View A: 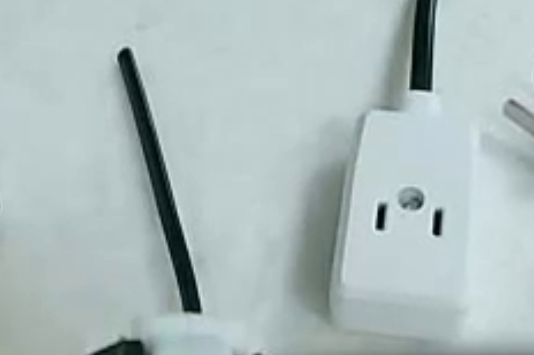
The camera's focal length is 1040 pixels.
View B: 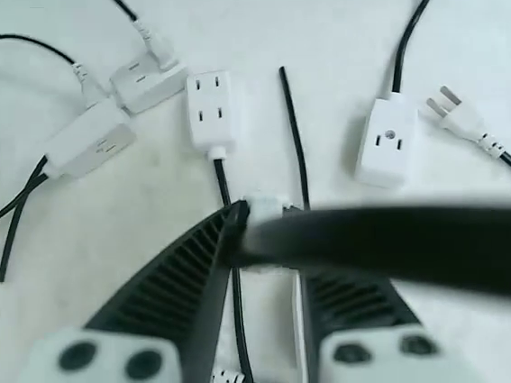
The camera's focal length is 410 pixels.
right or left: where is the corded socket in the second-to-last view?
right
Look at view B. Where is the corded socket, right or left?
left
